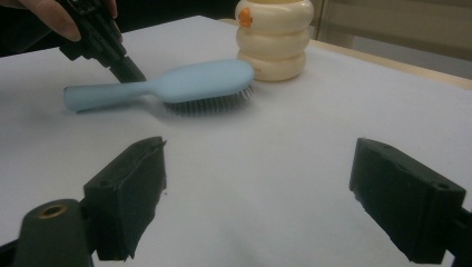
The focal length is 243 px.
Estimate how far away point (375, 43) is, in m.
1.543
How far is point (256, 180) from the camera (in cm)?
20.7
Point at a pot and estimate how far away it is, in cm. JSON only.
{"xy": [274, 39], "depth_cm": 30.5}
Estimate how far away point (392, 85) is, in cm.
33.7
